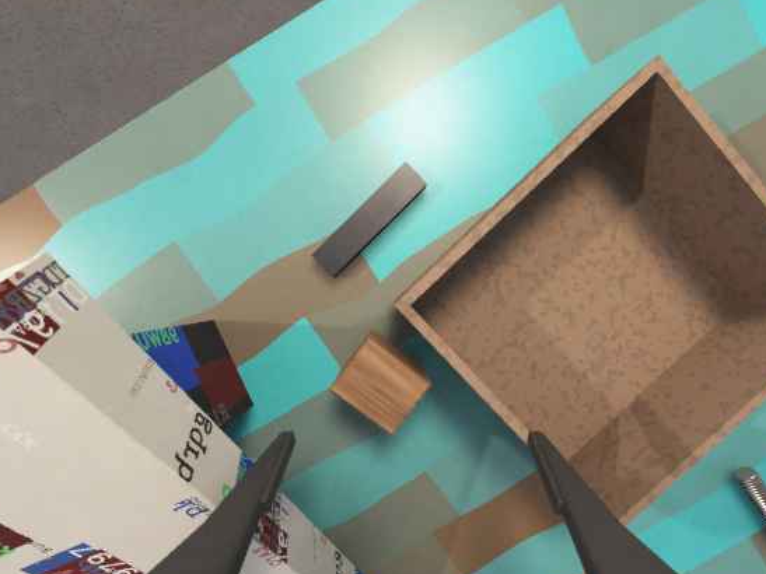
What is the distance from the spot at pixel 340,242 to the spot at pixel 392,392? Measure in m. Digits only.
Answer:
0.078
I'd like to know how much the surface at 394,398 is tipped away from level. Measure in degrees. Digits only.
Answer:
0
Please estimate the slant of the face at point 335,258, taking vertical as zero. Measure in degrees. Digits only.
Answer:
90
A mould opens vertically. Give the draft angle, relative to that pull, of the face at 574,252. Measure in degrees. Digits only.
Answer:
90
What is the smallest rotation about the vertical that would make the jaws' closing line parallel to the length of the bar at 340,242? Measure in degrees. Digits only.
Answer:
44
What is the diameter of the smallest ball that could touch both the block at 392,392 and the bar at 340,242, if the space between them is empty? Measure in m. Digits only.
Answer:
0.033
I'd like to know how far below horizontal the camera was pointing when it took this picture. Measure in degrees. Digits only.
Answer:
89
